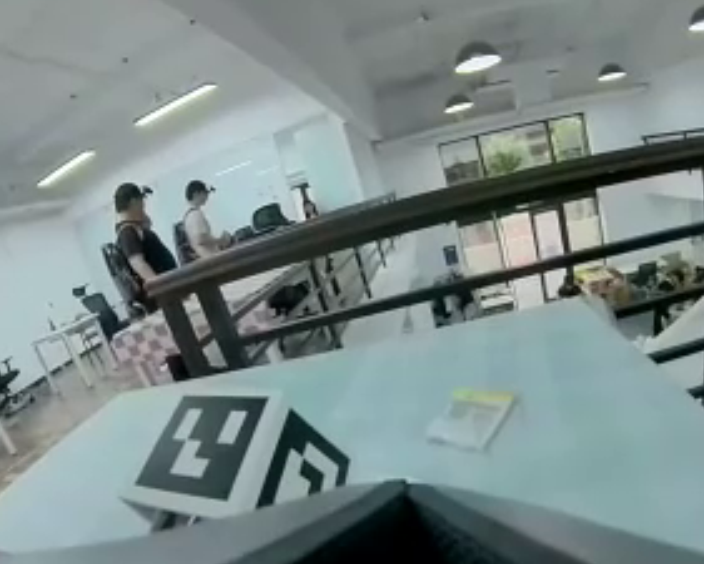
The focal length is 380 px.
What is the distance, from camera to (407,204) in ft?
2.746

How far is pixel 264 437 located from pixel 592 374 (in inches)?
17.18

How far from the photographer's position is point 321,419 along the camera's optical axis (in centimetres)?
55.0

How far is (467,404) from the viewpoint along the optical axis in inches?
17.91

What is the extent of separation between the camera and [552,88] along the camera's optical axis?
5178 millimetres

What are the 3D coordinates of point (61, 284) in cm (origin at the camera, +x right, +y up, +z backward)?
(-390.8, 0.8, -459.8)

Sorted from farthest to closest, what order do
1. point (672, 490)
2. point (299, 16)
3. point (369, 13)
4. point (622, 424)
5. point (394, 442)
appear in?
1. point (369, 13)
2. point (299, 16)
3. point (394, 442)
4. point (622, 424)
5. point (672, 490)

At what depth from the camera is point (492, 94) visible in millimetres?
5382

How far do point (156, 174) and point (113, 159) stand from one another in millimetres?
768

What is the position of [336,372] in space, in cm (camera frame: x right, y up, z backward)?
(-3.0, -16.6, -69.4)

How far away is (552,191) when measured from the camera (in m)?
0.763

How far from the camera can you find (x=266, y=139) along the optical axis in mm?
4865

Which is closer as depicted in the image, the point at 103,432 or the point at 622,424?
the point at 622,424

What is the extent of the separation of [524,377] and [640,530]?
0.273 m

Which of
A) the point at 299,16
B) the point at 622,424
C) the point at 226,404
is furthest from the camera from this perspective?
the point at 299,16

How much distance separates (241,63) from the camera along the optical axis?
4301 millimetres

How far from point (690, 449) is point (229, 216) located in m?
5.270

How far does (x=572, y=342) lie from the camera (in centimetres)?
51.0

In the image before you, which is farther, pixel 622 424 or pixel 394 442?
pixel 394 442

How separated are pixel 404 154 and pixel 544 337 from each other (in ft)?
18.907

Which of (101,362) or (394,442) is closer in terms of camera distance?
(394,442)

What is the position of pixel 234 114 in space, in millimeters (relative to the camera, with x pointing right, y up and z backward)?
(-1557, 2164, -4738)

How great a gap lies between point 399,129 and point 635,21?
4.050 meters
